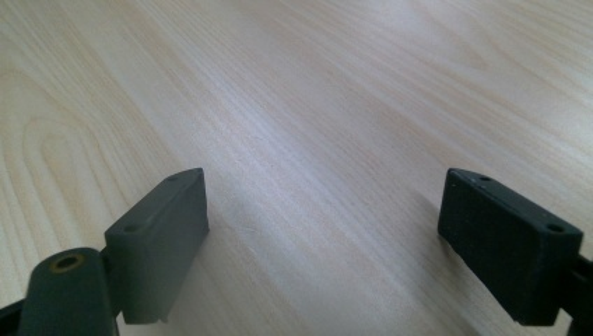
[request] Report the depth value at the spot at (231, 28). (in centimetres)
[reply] Seen from the camera, the spot at (231, 28) lies at a depth of 15.3cm.
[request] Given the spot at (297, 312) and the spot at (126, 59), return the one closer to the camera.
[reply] The spot at (297, 312) and the spot at (126, 59) differ in depth, and the closer of them is the spot at (297, 312).
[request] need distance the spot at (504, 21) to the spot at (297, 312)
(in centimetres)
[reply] From the spot at (504, 21) to the spot at (297, 312) it is 17.2cm.
